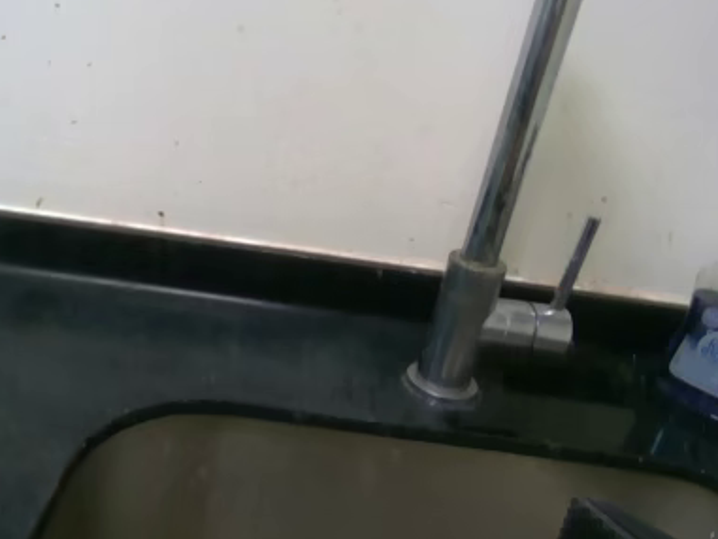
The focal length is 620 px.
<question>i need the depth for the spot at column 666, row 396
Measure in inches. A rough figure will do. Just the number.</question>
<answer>16</answer>
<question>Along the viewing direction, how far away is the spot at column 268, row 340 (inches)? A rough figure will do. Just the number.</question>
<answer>15</answer>
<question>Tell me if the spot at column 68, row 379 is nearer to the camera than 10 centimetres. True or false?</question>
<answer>false</answer>
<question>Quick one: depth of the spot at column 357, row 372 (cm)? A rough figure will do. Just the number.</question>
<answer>37</answer>
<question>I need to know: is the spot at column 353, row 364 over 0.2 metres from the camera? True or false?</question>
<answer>true</answer>
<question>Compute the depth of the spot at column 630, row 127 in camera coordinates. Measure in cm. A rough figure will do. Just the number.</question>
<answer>42</answer>
